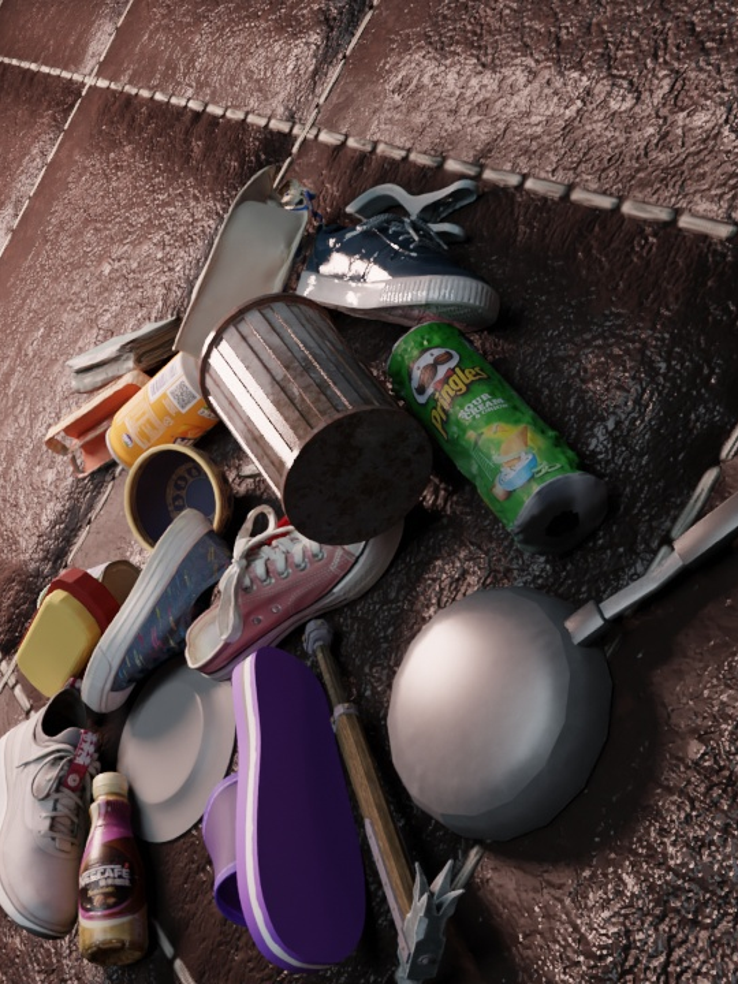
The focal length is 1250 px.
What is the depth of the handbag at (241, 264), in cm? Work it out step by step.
Edge pixels: (276, 166), (192, 356)
Physical size across the line of sight ≈ 20.5 cm
Size in the image = sqrt((276 - 192)^2 + (356 - 166)^2) = 208 px
Depth = focal length * physical size / size in the image = 1250 * 20.5 / 208 = 123.2 cm
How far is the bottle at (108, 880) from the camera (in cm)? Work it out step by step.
Edge pixels: (113, 771), (113, 965)
Physical size across the line of sight ≈ 17.4 cm
Size in the image = 965 - 771 = 194 px
Depth = focal length * physical size / size in the image = 1250 * 17.4 / 194 = 112.1 cm
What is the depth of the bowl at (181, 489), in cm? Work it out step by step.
Edge pixels: (124, 495), (231, 495)
Physical size across the line of sight ≈ 10.5 cm
Size in the image = 231 - 124 = 107 px
Depth = focal length * physical size / size in the image = 1250 * 10.5 / 107 = 122.7 cm
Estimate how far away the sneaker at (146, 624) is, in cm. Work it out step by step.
Edge pixels: (209, 520), (96, 712)
Physical size across the line of sight ≈ 21.1 cm
Size in the image = sqrt((209 - 96)^2 + (712 - 520)^2) = 223 px
Depth = focal length * physical size / size in the image = 1250 * 21.1 / 223 = 118.3 cm
